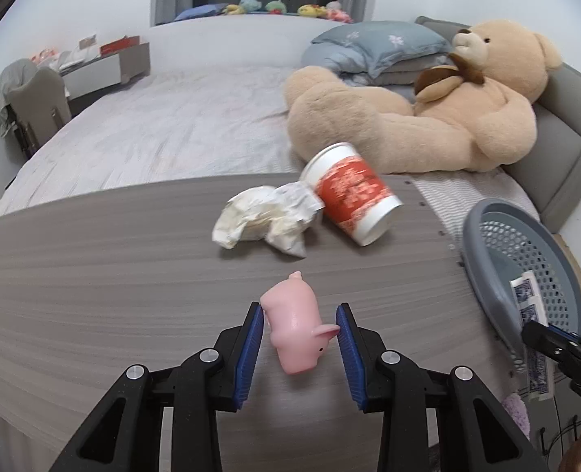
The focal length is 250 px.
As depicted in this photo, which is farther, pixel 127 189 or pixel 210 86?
pixel 210 86

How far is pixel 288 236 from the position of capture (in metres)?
0.197

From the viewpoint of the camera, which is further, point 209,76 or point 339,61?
point 209,76

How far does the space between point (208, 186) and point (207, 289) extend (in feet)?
0.443

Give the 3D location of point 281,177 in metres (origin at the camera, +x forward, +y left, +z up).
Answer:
(0.298, 0.012, 0.071)

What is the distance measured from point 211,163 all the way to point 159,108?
0.520m

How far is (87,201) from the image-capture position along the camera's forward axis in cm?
24.8

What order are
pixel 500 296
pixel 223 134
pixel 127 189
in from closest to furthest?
pixel 500 296 < pixel 127 189 < pixel 223 134

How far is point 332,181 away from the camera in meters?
0.211

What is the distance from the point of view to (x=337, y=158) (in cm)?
21.4

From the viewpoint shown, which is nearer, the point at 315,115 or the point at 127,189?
the point at 127,189

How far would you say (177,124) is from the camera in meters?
0.631

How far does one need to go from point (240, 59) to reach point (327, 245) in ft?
5.358

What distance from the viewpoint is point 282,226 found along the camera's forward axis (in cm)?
19.8

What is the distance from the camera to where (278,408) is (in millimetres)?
132

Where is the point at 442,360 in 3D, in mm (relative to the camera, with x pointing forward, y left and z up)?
(155, -121, -99)

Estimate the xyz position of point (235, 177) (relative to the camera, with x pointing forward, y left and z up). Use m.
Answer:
(0.291, 0.066, 0.071)

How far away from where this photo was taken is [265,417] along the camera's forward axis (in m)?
0.127

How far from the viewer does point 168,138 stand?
1.865 feet

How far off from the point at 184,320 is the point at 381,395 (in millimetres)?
152

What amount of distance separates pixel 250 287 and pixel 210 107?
2.487 ft

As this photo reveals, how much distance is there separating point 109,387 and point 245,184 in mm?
246

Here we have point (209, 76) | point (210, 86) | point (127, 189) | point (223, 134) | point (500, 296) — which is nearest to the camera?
point (500, 296)
